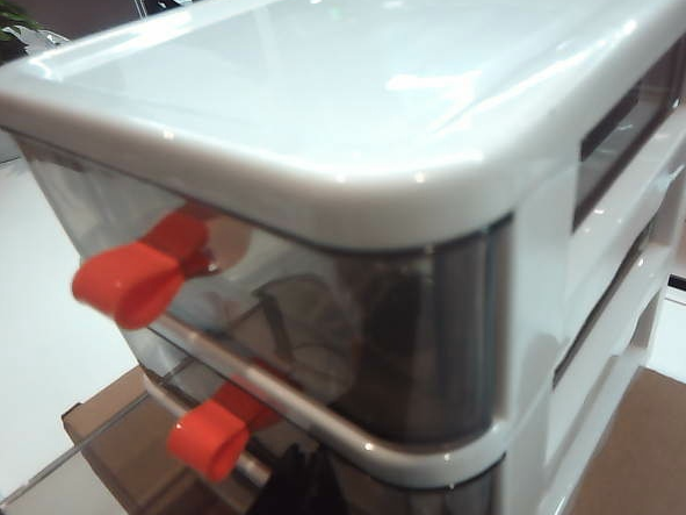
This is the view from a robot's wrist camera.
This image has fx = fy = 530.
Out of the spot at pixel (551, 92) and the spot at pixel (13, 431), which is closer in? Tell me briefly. The spot at pixel (551, 92), I think.
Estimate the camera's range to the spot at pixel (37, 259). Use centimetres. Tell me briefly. It's 55.9 cm away.
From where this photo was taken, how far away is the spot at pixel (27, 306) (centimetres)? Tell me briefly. Close to 49.2 cm.
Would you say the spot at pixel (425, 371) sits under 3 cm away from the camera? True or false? False.
